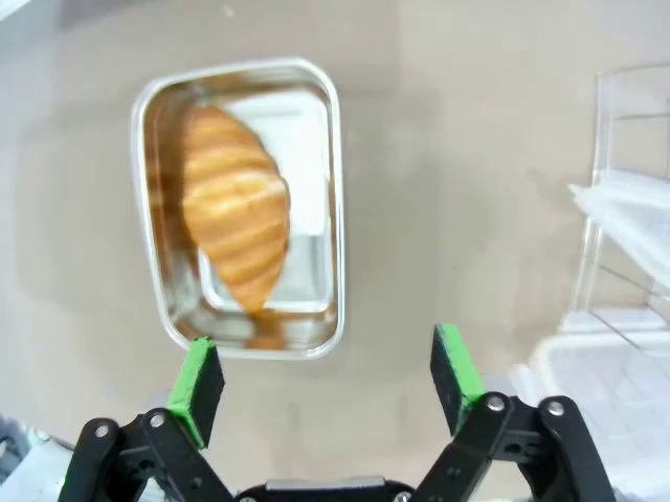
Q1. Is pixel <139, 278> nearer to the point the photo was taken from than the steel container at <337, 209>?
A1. no

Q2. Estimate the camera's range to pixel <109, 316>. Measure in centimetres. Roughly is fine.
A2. 32 centimetres

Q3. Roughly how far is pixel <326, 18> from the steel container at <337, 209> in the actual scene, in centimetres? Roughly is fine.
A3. 14 centimetres

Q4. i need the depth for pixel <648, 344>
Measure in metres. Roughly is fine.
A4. 0.25 metres

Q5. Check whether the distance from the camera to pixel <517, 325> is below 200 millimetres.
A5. no

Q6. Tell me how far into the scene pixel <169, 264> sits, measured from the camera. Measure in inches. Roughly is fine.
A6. 10 inches

